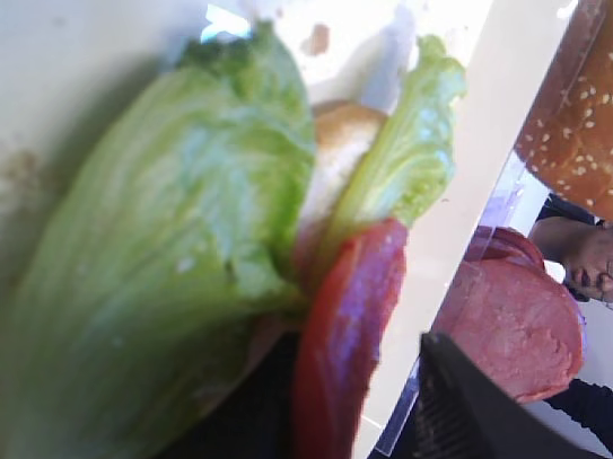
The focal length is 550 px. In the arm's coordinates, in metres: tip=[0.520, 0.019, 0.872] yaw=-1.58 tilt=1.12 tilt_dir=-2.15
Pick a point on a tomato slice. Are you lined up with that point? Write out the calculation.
Tomato slice: pixel (340, 385)
Where the gripper would land if lowered vertically: (255, 314)
Gap right in the image: about -0.013 m (measured parallel to the ground, though from here the point appears right of the landing spot)
Gap up in the image: about 0.019 m (measured parallel to the ground, though from here the point appears below the landing spot)
Image right, in the arm's axes = (cos(yaw), sin(yaw)) = (cos(-1.58), sin(-1.58)) = (-0.009, -1.000)
Image up, in the arm's axes = (-sin(yaw), cos(yaw)) = (1.000, -0.009)
Move = gap right * image right + gap up * image up = -0.013 * (-0.009, -1.000) + 0.019 * (1.000, -0.009) = (0.019, 0.013) m
Goal = tip + move = (0.520, 0.019) + (0.019, 0.013) = (0.539, 0.032) m
Length of the move = sqrt(0.019^2 + 0.013^2) = 0.023 m
Lined up (within 0.02 m)? 0.023 >= 0.02, so no
